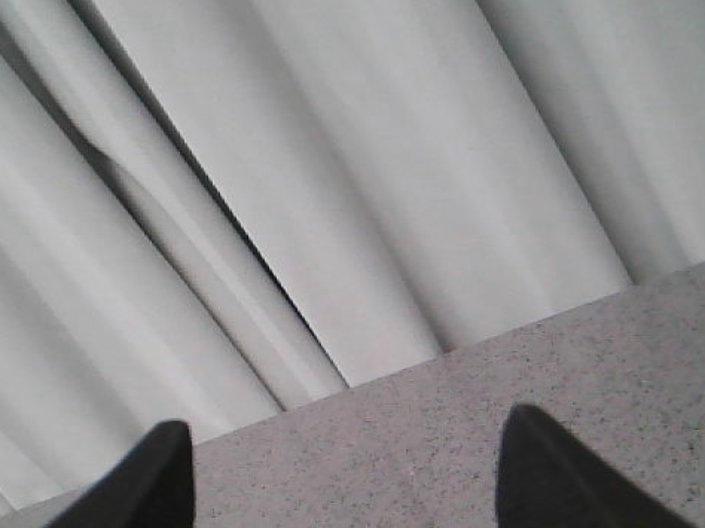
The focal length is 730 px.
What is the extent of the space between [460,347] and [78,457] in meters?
0.439

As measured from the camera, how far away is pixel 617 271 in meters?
0.581

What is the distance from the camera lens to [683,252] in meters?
0.567

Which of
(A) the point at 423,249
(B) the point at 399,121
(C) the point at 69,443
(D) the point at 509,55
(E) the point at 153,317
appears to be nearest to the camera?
(D) the point at 509,55

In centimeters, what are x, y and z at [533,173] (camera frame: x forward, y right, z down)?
(55.3, 13.7, -6.9)

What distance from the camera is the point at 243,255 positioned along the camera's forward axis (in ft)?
2.104

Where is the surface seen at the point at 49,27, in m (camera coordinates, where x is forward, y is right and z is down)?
(0.573, -0.236, -0.185)

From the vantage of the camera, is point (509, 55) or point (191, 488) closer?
point (191, 488)

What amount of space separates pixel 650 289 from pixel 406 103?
0.235m

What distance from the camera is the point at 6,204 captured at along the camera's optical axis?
652 millimetres

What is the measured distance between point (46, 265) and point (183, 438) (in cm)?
64.9

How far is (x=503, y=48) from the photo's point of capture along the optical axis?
0.536m

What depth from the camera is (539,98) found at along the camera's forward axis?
54.7 cm

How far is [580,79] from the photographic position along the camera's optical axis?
528 millimetres

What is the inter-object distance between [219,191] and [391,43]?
185 millimetres

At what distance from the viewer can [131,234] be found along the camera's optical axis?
65.4 cm

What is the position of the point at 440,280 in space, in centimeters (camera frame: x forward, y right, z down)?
(63.4, 7.7, 1.4)

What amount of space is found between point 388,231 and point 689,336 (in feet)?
0.809

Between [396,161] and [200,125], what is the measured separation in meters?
0.159

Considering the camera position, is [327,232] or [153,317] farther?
[153,317]

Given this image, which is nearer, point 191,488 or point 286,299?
point 191,488

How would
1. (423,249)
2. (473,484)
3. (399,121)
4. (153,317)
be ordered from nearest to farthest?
(473,484), (399,121), (423,249), (153,317)

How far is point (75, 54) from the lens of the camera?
57.9 cm
